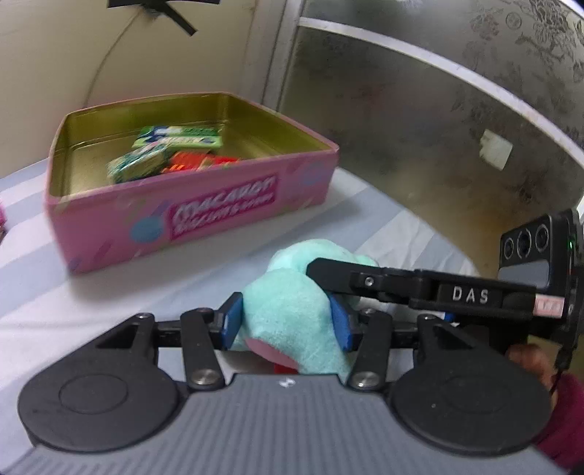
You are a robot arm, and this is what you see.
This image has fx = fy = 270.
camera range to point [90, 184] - 11 in
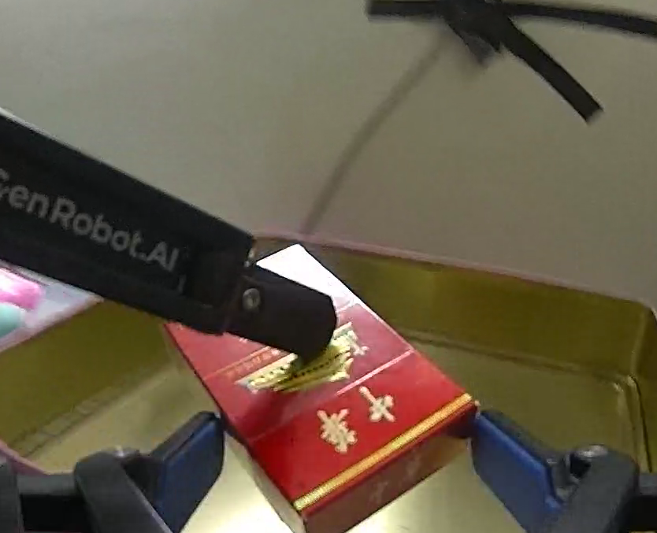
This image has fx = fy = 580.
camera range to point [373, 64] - 17 in
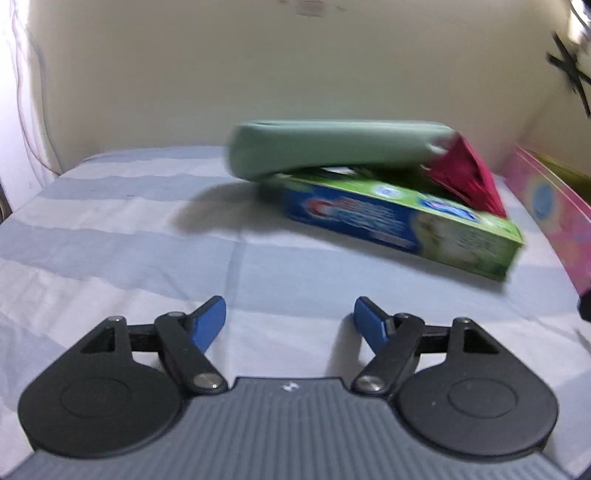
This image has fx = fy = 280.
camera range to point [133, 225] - 10 in
